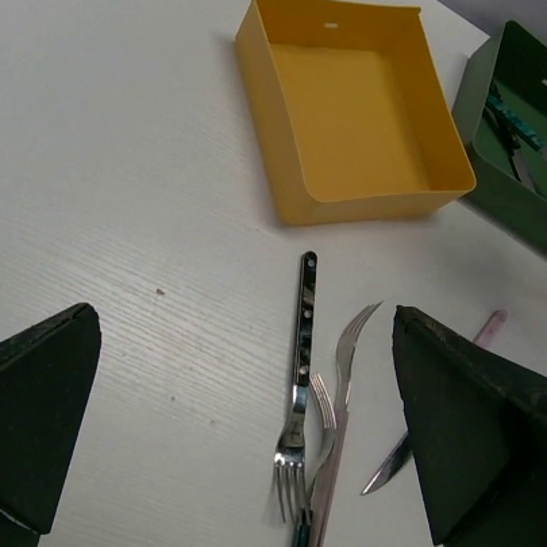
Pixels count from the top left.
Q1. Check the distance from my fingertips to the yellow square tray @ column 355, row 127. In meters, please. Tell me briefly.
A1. The yellow square tray @ column 355, row 127 sits 0.418m from the gripper's fingertips.

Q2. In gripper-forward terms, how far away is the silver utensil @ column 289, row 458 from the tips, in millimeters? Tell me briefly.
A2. The gripper's remaining advance to be level with the silver utensil @ column 289, row 458 is 54mm.

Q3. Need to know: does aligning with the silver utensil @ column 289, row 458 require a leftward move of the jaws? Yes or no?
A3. No.

